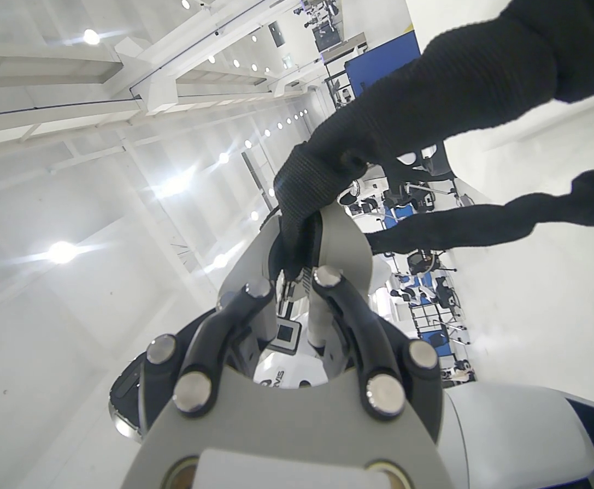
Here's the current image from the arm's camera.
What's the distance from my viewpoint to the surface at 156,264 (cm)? 497.1 centimeters
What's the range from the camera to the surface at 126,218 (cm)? 459.1 centimeters
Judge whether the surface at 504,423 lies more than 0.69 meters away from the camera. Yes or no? no
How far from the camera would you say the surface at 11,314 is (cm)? 312.2 centimeters
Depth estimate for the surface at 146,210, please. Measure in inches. 194.5 inches
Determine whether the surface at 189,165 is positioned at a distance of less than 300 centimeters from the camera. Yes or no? no
